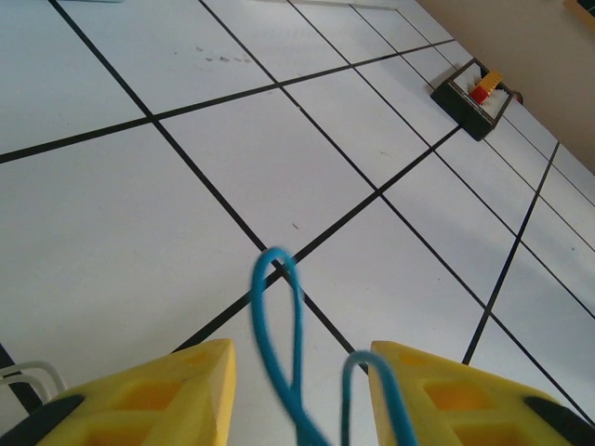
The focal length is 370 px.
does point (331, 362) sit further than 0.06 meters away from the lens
Yes
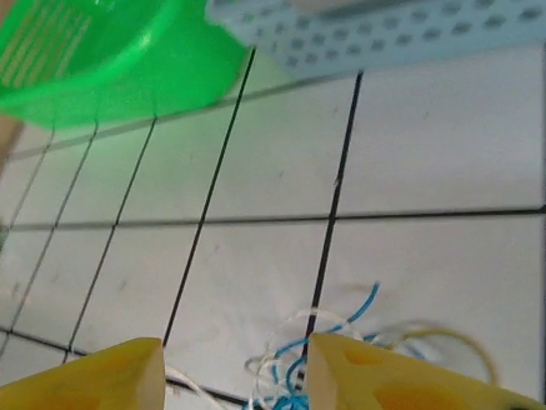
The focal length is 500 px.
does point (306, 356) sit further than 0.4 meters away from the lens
No
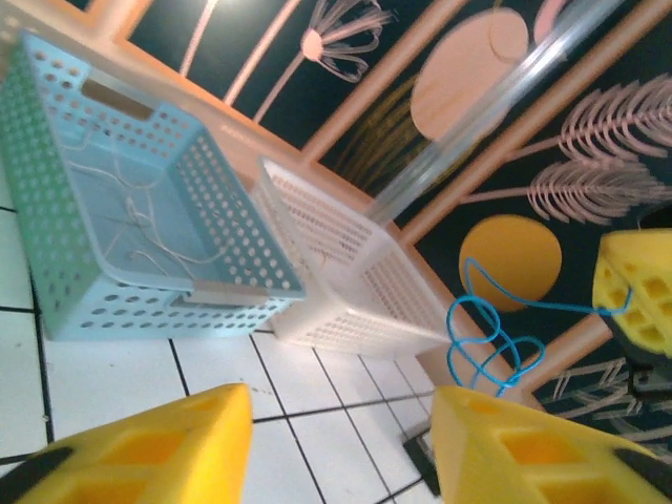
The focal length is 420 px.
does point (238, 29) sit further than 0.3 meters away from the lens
Yes
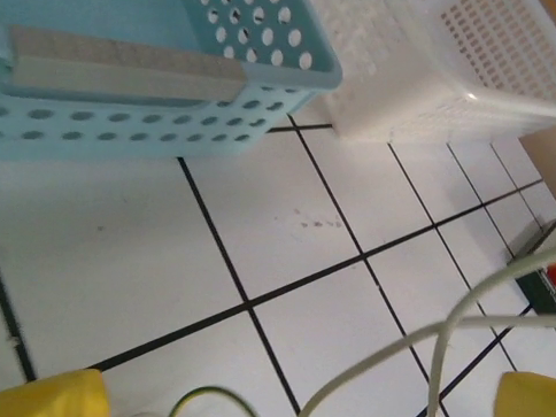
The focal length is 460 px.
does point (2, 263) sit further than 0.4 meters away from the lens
No
